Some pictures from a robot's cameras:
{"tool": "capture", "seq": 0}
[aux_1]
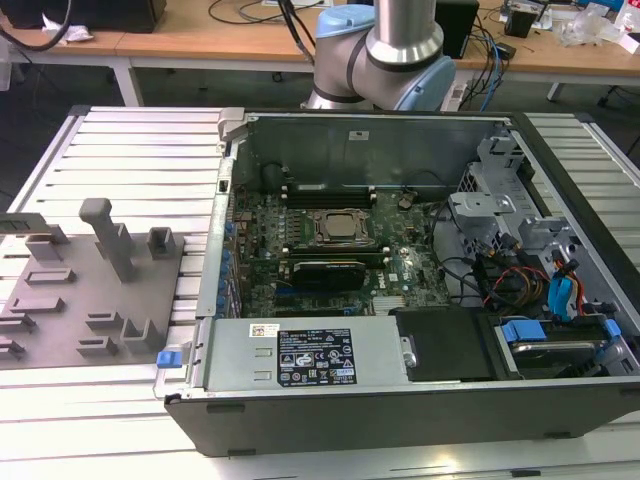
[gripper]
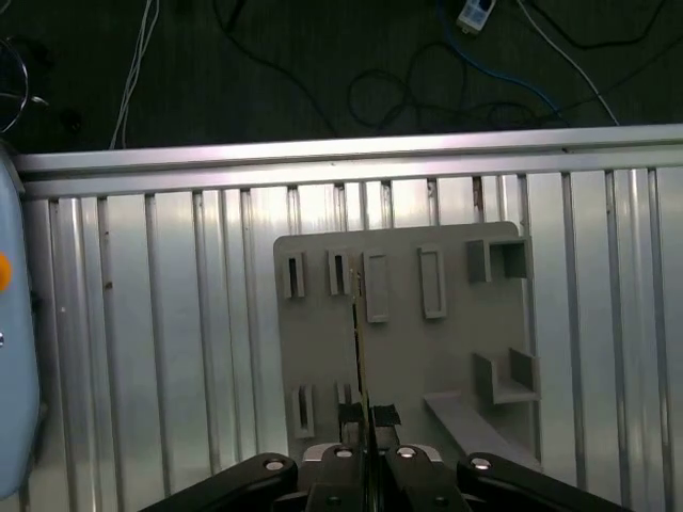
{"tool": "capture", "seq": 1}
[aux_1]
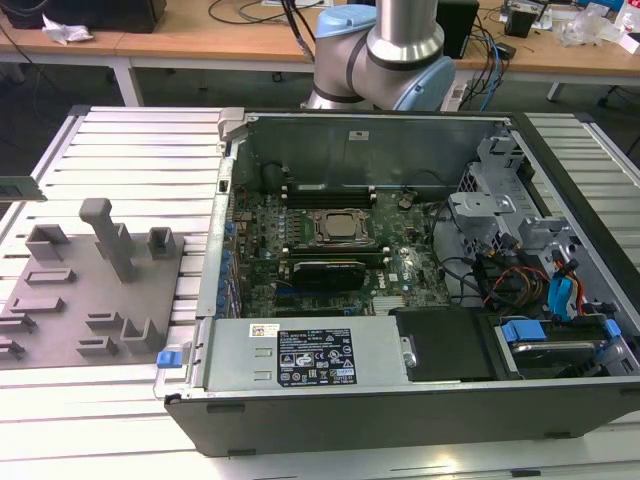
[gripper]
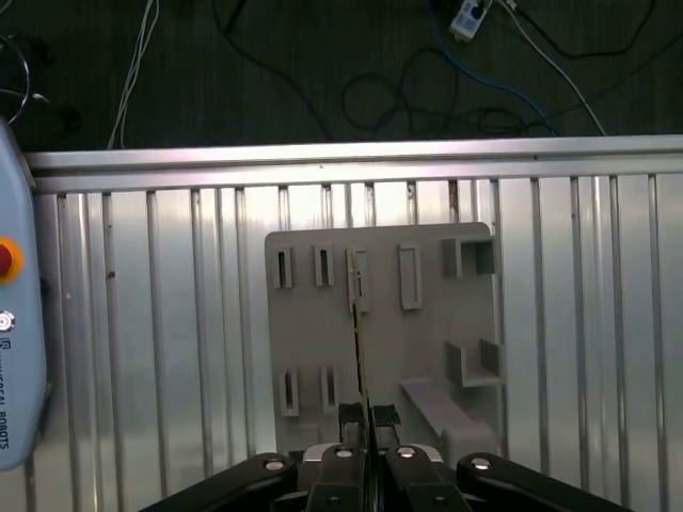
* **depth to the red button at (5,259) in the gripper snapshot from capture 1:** 32.8 cm
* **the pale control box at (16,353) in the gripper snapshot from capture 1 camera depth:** 33.8 cm
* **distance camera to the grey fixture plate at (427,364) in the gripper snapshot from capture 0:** 35.7 cm
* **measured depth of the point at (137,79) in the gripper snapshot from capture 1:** 120.3 cm
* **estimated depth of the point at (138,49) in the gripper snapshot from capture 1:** 120.5 cm
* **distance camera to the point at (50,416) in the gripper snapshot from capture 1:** 37.9 cm
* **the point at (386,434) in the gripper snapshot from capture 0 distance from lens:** 13.6 cm
